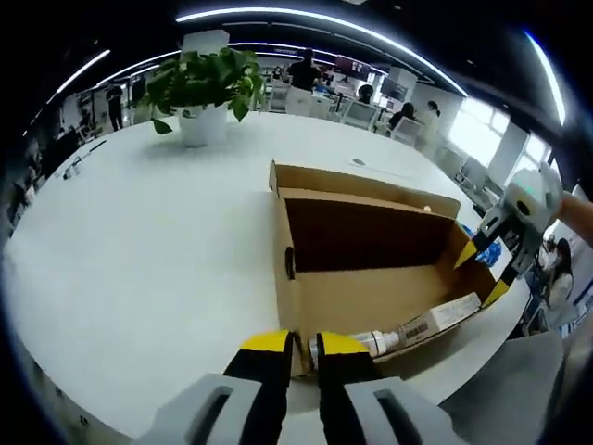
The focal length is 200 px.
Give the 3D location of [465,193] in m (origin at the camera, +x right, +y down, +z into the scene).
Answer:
(2.312, -0.704, 2.056)

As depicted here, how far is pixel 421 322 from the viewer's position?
16.6 cm

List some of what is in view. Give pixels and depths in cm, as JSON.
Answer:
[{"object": "potted plant", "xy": [202, 93], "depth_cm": 29.5}, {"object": "box", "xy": [371, 297], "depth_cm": 23.3}, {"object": "white tabletop", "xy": [139, 240], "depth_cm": 21.2}]

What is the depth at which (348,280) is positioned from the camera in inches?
9.60

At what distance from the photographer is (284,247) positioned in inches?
6.09

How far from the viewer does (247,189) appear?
338mm

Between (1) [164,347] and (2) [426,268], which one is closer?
(1) [164,347]

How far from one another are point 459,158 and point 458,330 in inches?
182.77

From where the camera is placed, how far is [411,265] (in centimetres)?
28.7

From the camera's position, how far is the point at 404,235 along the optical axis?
258mm

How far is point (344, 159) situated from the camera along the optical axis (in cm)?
53.4

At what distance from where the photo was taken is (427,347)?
7.65 inches

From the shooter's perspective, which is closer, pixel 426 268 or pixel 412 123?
pixel 426 268

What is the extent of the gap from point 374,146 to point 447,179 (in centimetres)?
44.3

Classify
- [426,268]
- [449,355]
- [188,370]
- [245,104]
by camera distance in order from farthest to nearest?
[245,104] → [426,268] → [449,355] → [188,370]

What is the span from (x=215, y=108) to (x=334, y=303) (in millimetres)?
510

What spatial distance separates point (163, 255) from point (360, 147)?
72.8 centimetres

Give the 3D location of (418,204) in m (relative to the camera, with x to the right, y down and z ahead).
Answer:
(0.234, -0.078, 0.353)
